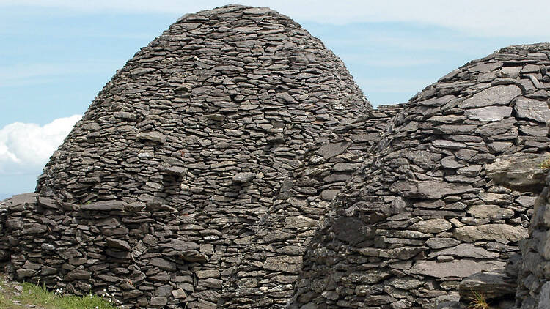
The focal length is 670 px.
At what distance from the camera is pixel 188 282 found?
53.4 feet

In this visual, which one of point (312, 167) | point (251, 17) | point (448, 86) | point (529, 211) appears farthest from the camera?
point (251, 17)

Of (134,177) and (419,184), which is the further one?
(134,177)

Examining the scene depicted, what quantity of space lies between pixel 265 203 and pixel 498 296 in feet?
33.2

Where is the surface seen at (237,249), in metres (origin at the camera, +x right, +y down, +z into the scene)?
(-0.90, 2.32, 16.27)

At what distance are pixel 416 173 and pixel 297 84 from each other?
28.1 ft

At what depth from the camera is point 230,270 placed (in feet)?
52.3

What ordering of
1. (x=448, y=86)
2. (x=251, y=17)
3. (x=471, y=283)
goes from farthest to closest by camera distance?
1. (x=251, y=17)
2. (x=448, y=86)
3. (x=471, y=283)

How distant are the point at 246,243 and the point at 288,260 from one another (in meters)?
3.30

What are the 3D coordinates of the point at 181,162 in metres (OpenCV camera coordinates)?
(-2.45, 0.22, 17.44)

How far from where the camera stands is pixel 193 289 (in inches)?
635

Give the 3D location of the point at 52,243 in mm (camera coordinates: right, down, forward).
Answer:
(-5772, 2311, 17266)

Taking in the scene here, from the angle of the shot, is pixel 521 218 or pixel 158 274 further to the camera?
pixel 158 274

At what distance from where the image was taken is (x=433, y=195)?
995cm

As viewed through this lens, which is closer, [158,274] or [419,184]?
[419,184]

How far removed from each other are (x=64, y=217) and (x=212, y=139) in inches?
172

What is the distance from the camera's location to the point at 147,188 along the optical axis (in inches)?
676

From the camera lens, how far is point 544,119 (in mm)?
10312

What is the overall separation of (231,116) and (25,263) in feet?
21.8

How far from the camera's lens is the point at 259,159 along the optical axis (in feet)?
57.0

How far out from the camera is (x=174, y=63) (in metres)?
19.1

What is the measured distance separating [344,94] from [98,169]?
23.1ft

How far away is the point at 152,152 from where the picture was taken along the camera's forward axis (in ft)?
57.8
